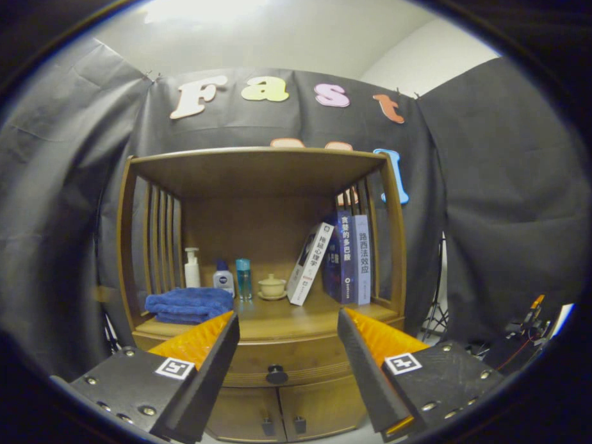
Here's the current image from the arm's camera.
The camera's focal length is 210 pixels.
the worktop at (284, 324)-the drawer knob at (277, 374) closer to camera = drawer knob
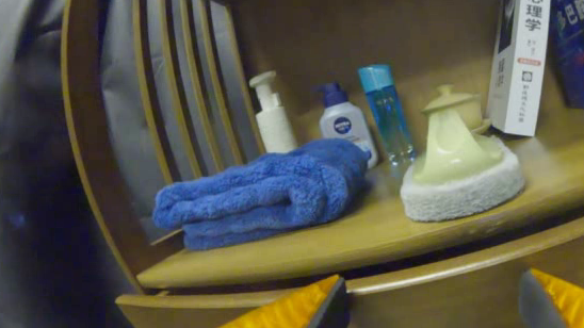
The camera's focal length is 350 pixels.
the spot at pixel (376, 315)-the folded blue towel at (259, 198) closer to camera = spot at pixel (376, 315)
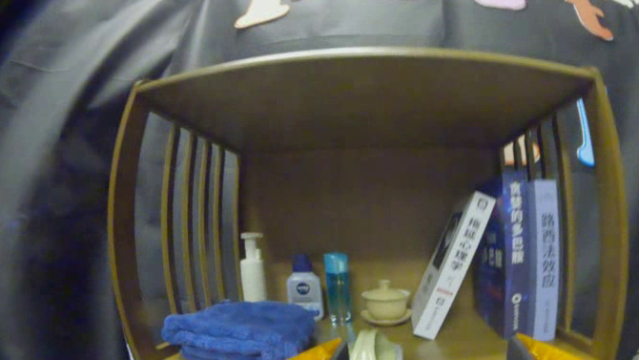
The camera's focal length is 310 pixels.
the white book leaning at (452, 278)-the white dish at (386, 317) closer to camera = white book leaning
